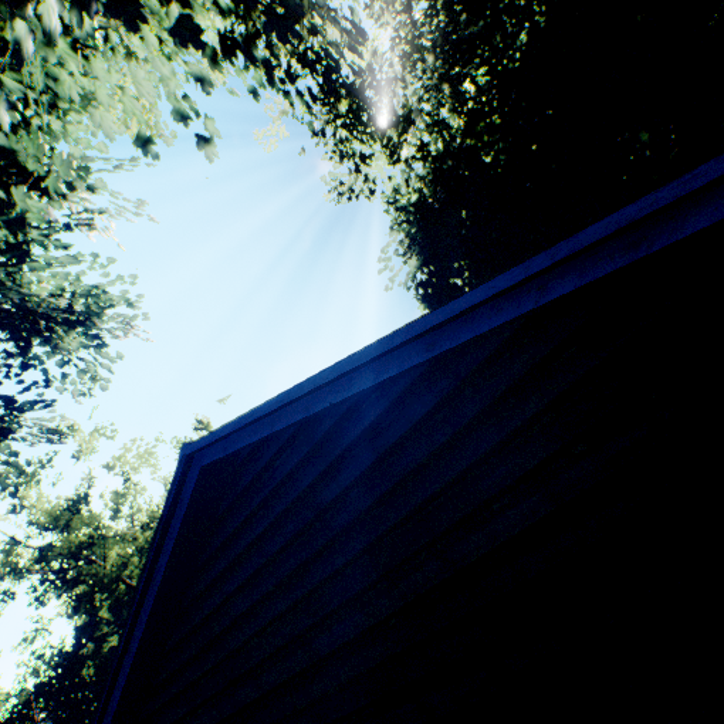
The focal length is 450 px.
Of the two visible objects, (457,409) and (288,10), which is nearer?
(457,409)

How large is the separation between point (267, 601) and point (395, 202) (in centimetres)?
1581

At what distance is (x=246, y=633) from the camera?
4218 millimetres

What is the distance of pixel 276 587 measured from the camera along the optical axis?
3987 millimetres

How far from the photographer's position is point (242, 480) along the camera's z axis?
435 centimetres

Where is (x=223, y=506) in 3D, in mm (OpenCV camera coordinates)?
(-1416, 1485, 4518)

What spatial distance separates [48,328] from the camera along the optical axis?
821 inches

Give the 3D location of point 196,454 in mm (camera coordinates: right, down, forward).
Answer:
(-1467, 835, 3934)

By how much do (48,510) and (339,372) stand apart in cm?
2209

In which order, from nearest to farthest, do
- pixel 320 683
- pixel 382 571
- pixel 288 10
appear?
pixel 382 571 < pixel 320 683 < pixel 288 10

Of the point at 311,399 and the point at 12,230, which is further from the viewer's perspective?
the point at 12,230

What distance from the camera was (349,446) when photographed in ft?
11.6

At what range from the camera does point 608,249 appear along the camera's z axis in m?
2.04

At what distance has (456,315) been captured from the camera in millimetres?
2400

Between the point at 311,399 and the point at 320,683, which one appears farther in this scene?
the point at 320,683

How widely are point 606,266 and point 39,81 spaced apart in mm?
8076

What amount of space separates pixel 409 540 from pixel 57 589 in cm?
2720

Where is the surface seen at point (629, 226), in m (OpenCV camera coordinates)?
(1.10, -0.55, 1.95)

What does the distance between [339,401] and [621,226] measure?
177cm

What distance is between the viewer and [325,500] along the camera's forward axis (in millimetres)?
3669

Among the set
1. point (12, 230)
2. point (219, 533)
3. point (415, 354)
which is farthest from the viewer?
point (12, 230)

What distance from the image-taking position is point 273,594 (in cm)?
401

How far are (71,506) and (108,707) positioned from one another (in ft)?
56.9
